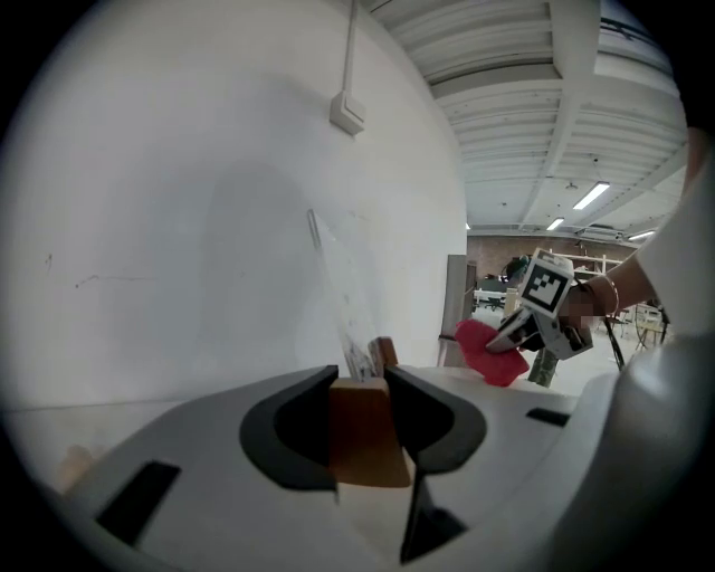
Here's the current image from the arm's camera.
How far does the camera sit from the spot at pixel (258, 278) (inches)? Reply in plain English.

9.7 in from the camera.

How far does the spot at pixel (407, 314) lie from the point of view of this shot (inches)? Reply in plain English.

That's 25.5 in.

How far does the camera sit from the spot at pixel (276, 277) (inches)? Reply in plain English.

Around 10.6 in.

